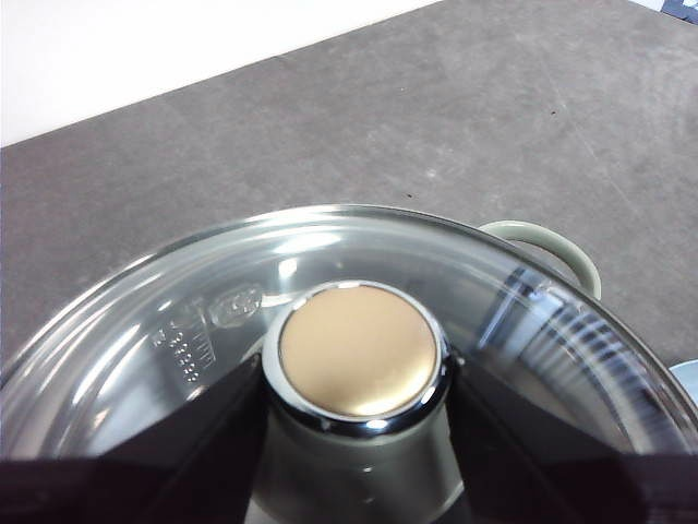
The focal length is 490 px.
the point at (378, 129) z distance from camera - 0.525 m
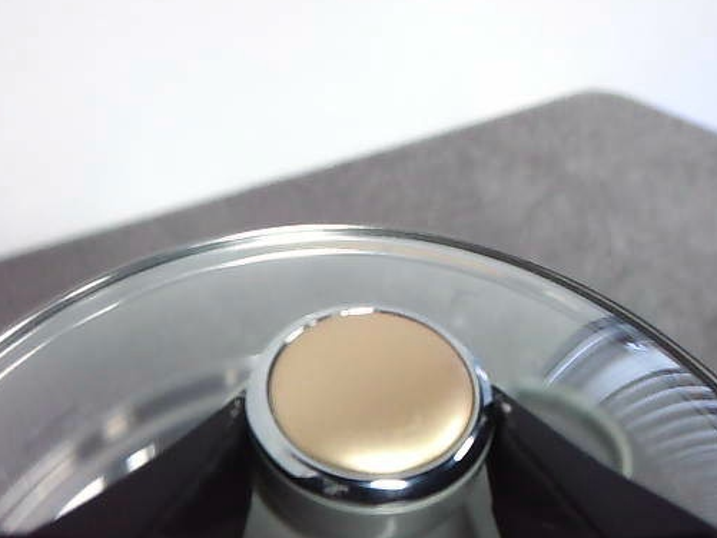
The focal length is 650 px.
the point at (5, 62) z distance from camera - 0.505 m
